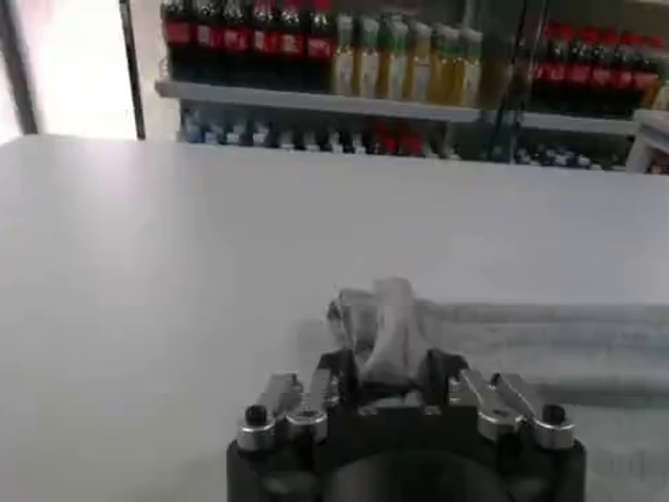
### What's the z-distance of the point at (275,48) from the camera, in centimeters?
It's about 119.3 cm away.

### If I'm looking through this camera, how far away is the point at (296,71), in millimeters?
I'd estimate 1240 mm.

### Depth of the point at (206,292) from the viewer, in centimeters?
Roughly 27.7 cm from the viewpoint.

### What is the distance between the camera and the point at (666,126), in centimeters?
Maybe 105.2 cm.

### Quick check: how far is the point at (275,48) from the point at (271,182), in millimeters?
roughly 883 mm

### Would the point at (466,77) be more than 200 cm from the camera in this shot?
no

